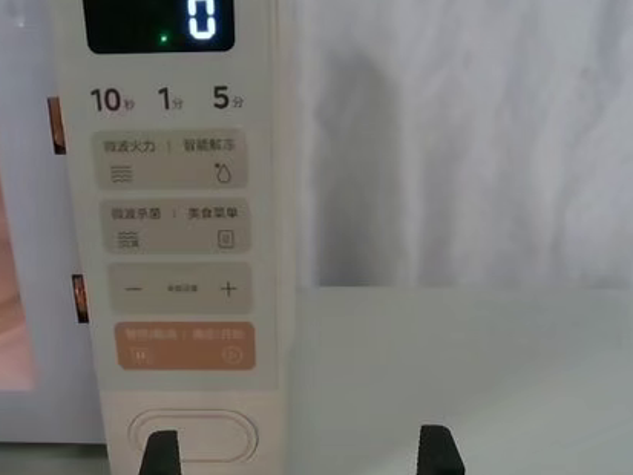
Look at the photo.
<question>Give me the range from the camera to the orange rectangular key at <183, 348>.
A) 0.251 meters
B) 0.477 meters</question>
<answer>A)</answer>
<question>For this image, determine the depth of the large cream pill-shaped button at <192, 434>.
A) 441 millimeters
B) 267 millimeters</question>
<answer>B)</answer>
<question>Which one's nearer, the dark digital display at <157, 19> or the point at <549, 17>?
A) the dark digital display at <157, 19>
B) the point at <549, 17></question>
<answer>A)</answer>
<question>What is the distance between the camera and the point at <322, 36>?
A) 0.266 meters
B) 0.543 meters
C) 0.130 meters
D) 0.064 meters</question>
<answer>B)</answer>
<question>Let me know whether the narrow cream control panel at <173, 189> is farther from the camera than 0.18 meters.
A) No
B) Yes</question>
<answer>B)</answer>
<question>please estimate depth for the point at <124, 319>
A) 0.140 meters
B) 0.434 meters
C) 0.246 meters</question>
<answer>C)</answer>
